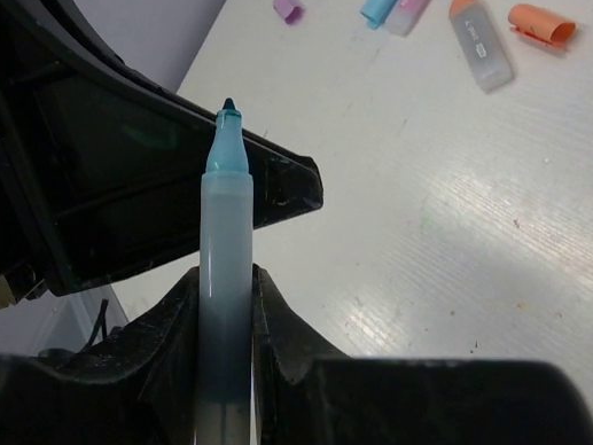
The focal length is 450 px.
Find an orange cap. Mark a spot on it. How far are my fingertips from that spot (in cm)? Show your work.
Where the fingertips would meet: at (227, 278), depth ≈ 14.9 cm
Orange cap: at (535, 23), depth ≈ 31.0 cm
Forward = object depth - fingertip depth = 31.0 - 14.9 = 16.1 cm
Right of the fingertips ≈ 20.8 cm
Down from the fingertips ≈ -15.7 cm
Total distance = √(forward² + right² + down²) = √(16.1² + 20.8² + (-15.7)²) = 30.6 cm
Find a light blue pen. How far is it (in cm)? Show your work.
Position in the image: (226, 225)
Edges: (199, 290), (250, 291)
Span in the image = √((250 - 199)² + (291 - 290)²) = 51 px
Physical span ≈ 1.4 cm
Depth = focal length · physical span / span in the image = 450 · 1.4 / 51 = 12.4 cm
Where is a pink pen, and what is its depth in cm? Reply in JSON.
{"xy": [397, 23], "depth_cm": 40.8}
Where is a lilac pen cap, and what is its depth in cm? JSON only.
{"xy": [287, 6], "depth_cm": 50.9}
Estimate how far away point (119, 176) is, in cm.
13.1
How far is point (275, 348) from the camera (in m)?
0.082
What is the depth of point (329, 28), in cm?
47.6
